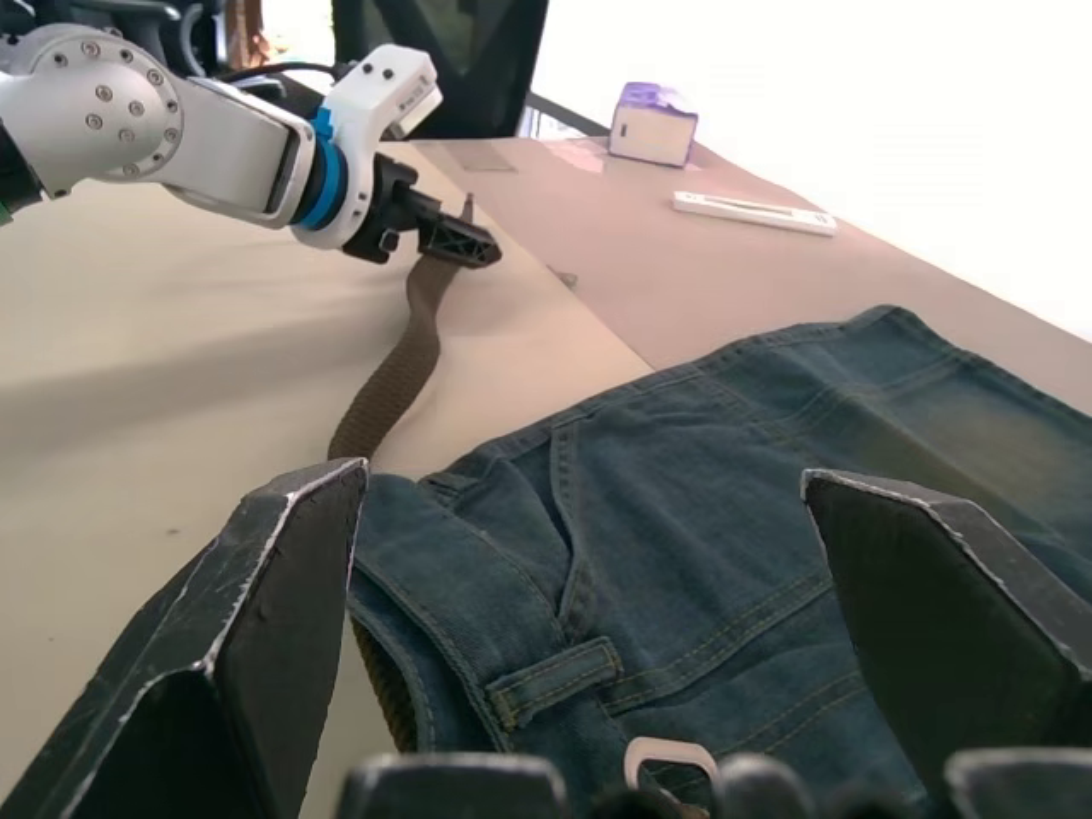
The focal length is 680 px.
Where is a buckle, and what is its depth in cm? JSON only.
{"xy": [669, 758], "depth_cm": 20.8}
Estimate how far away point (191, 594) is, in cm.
6.4
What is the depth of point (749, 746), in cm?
21.7
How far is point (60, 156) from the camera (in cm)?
25.3
